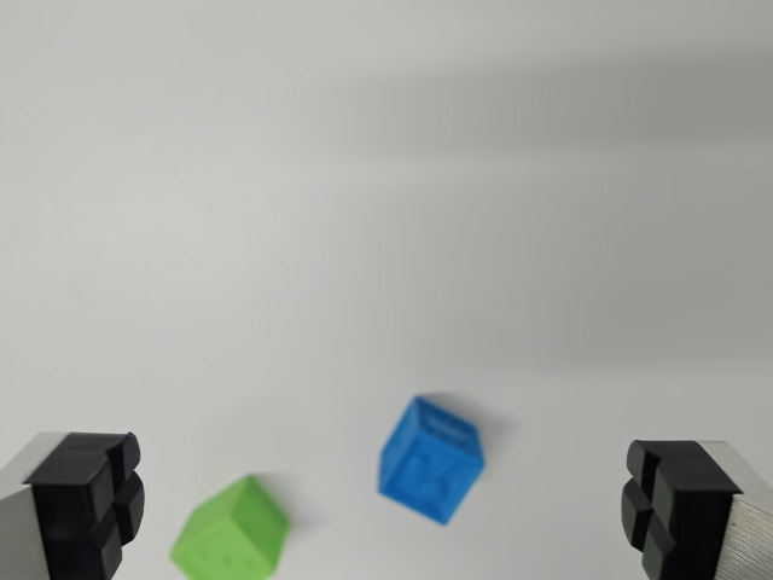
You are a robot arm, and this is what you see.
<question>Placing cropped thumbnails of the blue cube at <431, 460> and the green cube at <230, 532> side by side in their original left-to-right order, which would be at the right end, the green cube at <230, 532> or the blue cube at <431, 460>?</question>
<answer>the blue cube</answer>
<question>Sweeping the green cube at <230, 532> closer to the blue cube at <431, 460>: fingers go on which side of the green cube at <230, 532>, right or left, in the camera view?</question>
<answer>left</answer>
